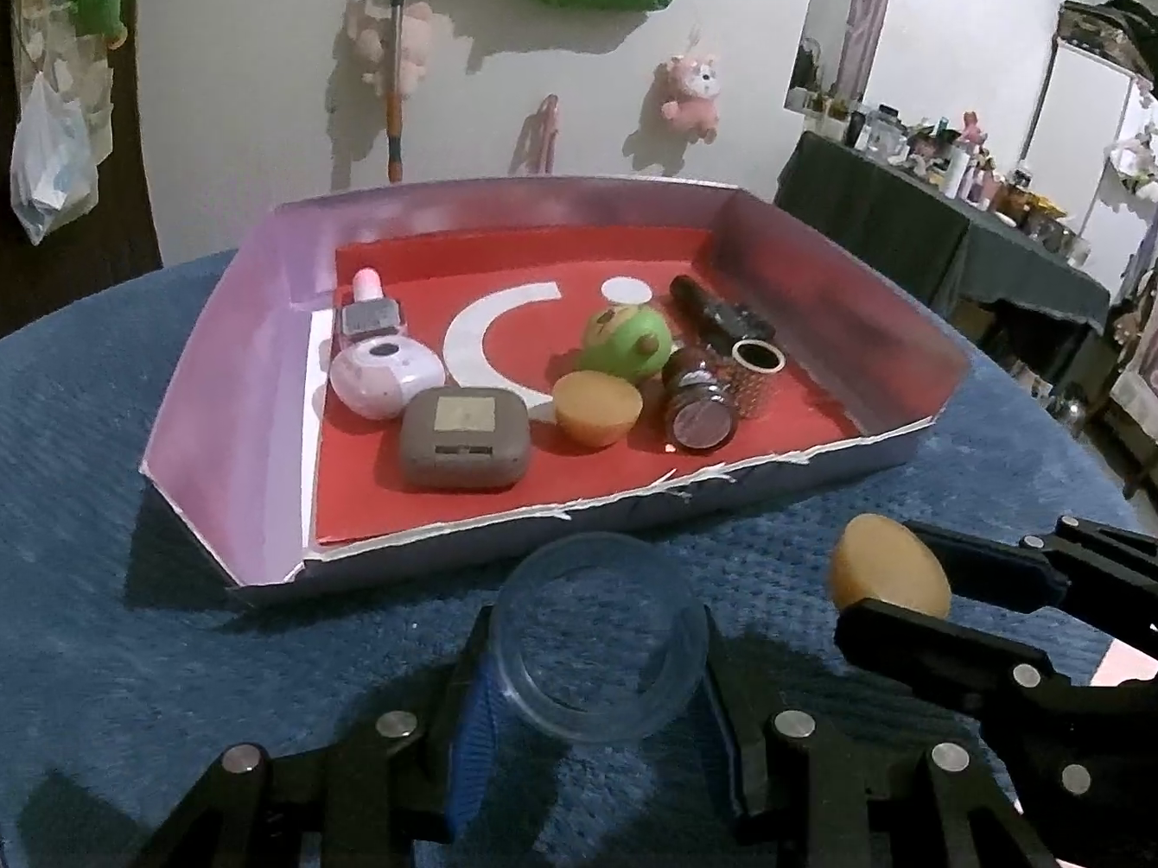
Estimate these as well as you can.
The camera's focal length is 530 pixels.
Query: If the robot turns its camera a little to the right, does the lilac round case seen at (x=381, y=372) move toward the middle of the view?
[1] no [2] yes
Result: 1
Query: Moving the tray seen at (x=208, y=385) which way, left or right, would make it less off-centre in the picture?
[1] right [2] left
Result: 1
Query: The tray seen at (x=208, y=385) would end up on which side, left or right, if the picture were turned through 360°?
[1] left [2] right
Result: 1
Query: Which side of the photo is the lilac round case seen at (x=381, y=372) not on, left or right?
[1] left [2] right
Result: 2
